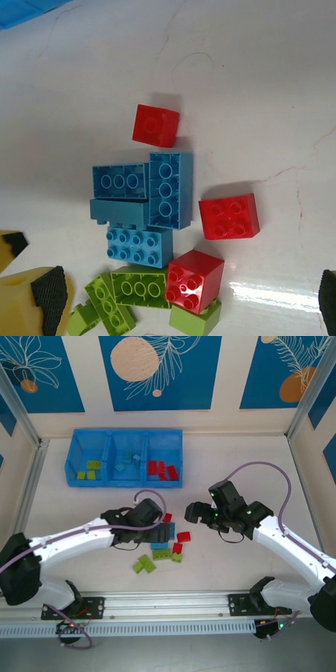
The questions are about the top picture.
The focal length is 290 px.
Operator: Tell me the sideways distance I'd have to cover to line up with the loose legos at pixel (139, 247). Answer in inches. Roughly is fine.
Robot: left 2 inches
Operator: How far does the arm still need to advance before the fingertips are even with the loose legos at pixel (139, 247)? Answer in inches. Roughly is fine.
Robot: about 5 inches
